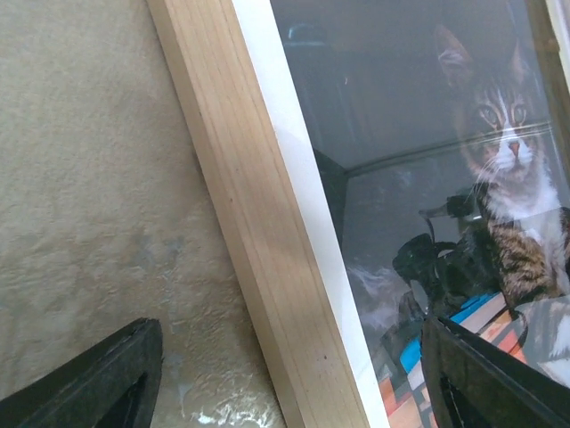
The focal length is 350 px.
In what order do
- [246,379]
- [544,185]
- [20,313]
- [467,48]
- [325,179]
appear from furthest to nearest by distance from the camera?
[544,185] > [467,48] > [325,179] > [246,379] > [20,313]

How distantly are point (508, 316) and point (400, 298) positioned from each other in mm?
84

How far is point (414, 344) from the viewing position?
146mm

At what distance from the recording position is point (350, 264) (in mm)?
132

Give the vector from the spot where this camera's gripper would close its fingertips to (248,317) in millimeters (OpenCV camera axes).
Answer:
(-14, 0, 18)

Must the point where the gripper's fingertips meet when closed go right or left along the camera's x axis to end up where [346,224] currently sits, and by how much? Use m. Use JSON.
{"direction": "right", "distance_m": 0.022}

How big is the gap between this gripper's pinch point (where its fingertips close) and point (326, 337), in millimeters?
16

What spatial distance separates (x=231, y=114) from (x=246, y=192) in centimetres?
2.3

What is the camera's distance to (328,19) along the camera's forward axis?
5.75 inches

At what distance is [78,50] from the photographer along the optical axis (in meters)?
0.098

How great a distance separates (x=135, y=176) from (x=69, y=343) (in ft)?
0.156

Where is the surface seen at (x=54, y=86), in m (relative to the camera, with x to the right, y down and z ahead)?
(-0.063, -0.035, 0.094)

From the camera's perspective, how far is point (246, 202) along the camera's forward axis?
9.9cm

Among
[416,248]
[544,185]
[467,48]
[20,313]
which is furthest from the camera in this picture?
[544,185]

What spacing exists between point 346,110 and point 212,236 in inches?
2.98

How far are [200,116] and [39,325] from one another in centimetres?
6.8

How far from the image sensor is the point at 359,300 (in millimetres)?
133

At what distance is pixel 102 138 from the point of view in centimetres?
9.9

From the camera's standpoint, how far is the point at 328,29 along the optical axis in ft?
0.475

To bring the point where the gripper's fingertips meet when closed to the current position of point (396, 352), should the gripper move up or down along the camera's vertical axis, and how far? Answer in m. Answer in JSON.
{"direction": "down", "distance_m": 0.022}

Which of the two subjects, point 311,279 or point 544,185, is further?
point 544,185

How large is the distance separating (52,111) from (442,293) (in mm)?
163

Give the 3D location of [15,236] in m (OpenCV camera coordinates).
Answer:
(-0.067, 0.005, 0.086)

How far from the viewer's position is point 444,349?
0.258 ft

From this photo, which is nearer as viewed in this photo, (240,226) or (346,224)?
(240,226)

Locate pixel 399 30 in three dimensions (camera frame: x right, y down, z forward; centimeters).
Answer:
(5.5, -9.0, 16.8)
